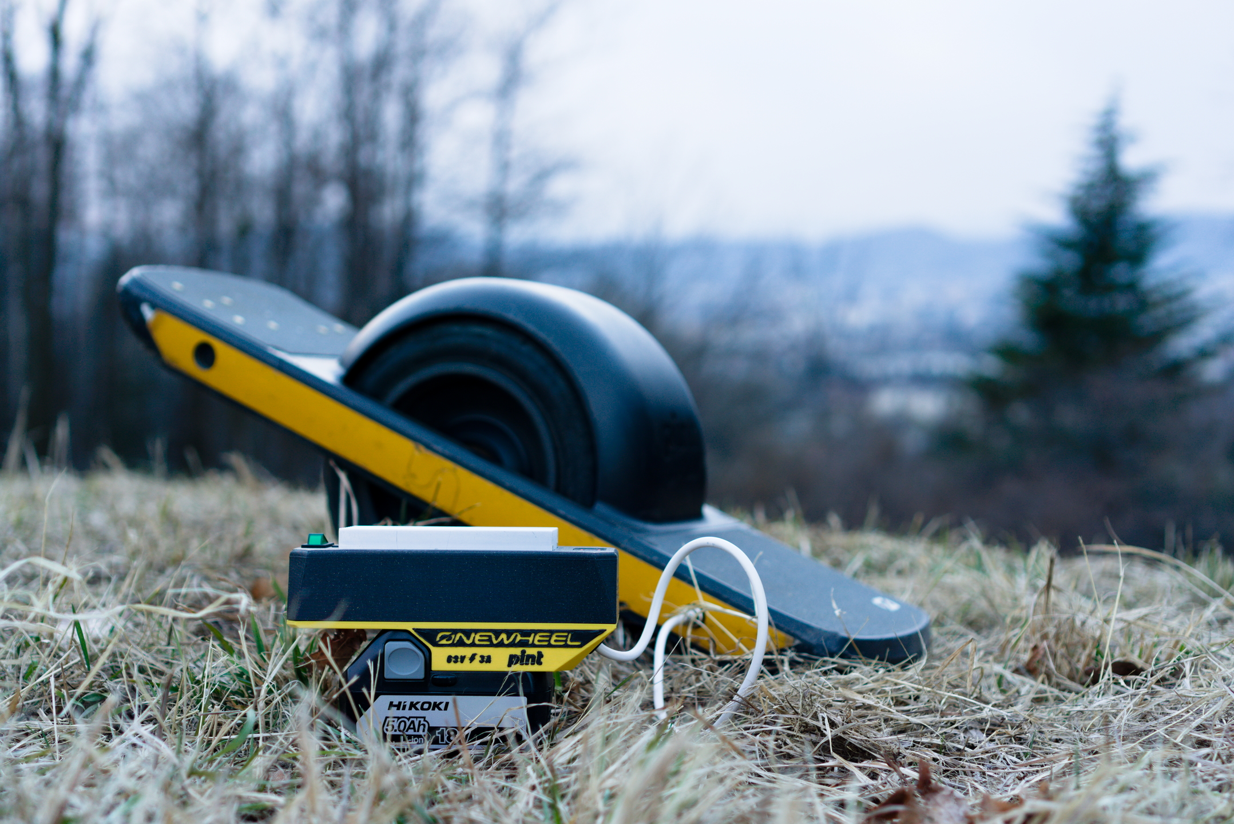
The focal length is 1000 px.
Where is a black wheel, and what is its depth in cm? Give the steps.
Position in the image: (475, 409)
Endpoints: (347, 380), (586, 412)
Apparent size = √((586 - 347)² + (412 - 380)²) = 241 px
Real size ≈ 17.2 cm
Distance from the camera = focal length × real size / apparent size = 1000 × 17.2 / 241 = 71.4 cm
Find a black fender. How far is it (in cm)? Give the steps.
Position in the image: (599, 374)
Endpoints: (428, 288), (705, 463)
Apparent size = √((705 - 428)² + (463 - 288)²) = 328 px
Real size ≈ 22.5 cm
Distance from the camera = focal length × real size / apparent size = 1000 × 22.5 / 328 = 68.6 cm
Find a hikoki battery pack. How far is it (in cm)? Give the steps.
Position in the image: (453, 623)
Endpoints: (288, 621), (616, 623)
Apparent size = √((616 - 288)² + (623 - 621)²) = 328 px
Real size ≈ 15.9 cm
Distance from the camera = focal length × real size / apparent size = 1000 × 15.9 / 328 = 48.5 cm
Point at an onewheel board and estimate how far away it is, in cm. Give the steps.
Position in the image: (476, 458)
Endpoints: (131, 273), (927, 624)
Apparent size = √((927 - 131)² + (624 - 273)²) = 870 px
Real size ≈ 60.1 cm
Distance from the camera = focal length × real size / apparent size = 1000 × 60.1 / 870 = 69.1 cm
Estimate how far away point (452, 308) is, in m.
0.71
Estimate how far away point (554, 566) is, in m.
0.48
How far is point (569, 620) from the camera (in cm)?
48.6
